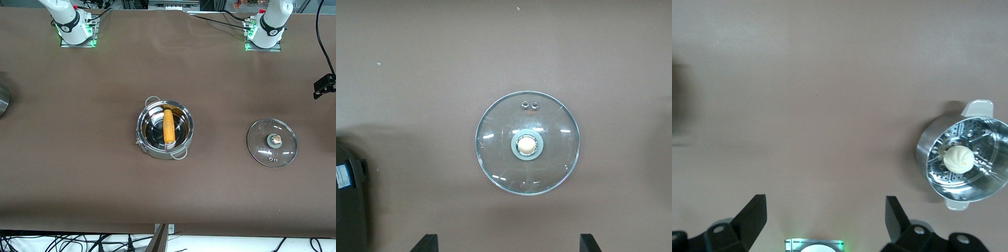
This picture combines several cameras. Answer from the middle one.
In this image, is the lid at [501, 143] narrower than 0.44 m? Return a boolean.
true
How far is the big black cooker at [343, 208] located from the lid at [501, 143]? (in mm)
Somewhere around 337 mm.
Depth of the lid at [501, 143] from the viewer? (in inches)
I'd estimate 21.7 in.
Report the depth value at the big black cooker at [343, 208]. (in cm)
Around 46.1 cm.
